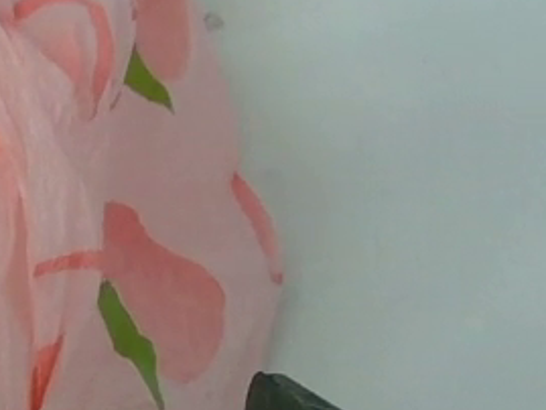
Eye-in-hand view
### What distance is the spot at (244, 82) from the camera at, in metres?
0.457 m

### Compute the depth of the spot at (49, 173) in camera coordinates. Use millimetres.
200 mm

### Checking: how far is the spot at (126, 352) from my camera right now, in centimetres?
26.2 cm

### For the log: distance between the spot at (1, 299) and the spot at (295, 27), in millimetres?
300 mm

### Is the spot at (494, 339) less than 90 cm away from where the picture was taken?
Yes

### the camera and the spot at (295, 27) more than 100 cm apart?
No

